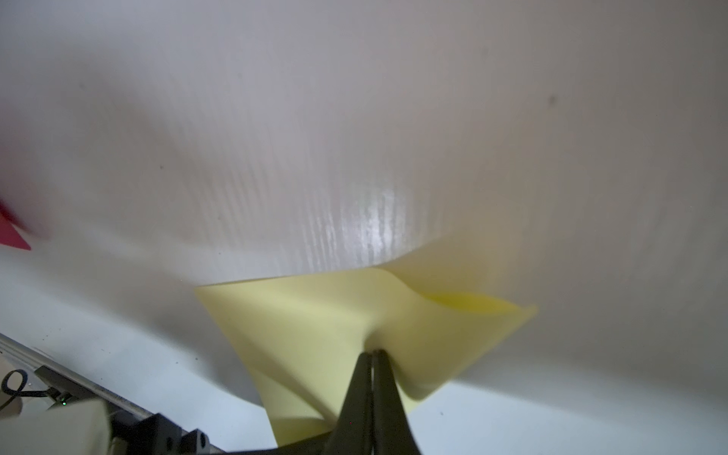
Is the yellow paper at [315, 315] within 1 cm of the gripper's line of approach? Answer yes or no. No.
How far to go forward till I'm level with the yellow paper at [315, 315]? 8 mm.
